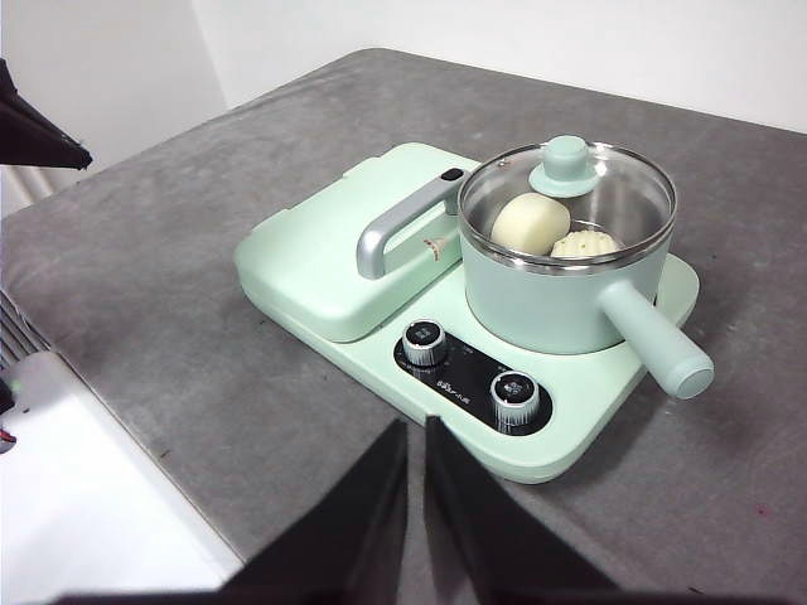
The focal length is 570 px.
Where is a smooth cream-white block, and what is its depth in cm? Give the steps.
Location: (534, 221)
Endpoints: (501, 212), (563, 235)
Size in pixels = √((563 − 501)² + (235 − 212)²) = 66 px
True size ≈ 5.2 cm
Depth = focal length × true size / size in pixels = 570 × 5.2 / 66 = 44.9 cm
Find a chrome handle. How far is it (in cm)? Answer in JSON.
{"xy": [444, 188], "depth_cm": 48.3}
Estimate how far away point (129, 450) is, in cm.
47.9
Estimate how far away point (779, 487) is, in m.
0.388
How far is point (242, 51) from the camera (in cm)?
146.2
